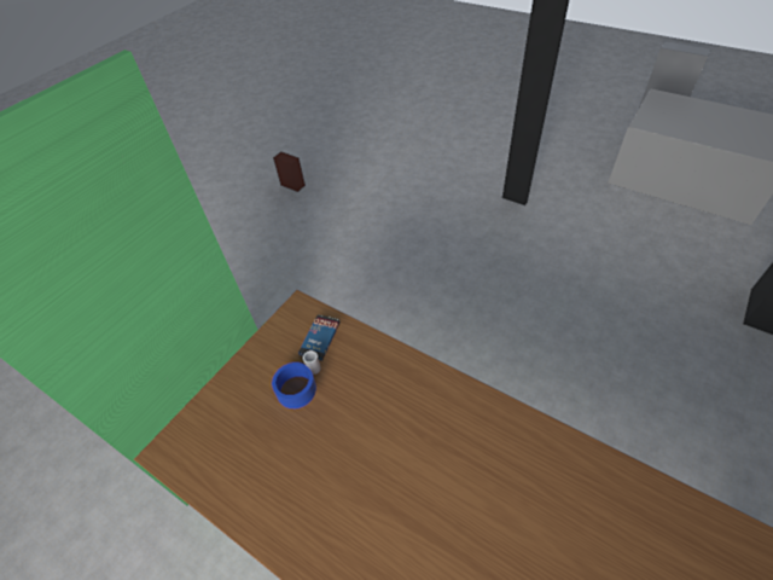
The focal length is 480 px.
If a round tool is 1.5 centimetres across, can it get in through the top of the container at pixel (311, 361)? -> Yes.
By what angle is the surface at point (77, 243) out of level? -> 90 deg.
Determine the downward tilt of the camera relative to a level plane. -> 50 deg.
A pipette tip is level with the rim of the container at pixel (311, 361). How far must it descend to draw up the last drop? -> 4.8 centimetres.
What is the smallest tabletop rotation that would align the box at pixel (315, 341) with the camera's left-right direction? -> 72 deg.
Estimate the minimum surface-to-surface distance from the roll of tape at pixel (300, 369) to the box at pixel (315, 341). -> 4.3 centimetres.
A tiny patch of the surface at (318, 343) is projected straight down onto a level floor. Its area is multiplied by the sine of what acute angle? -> 90 deg.
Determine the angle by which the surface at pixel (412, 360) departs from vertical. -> 90 deg.
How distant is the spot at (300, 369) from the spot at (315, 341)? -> 9.5 centimetres.
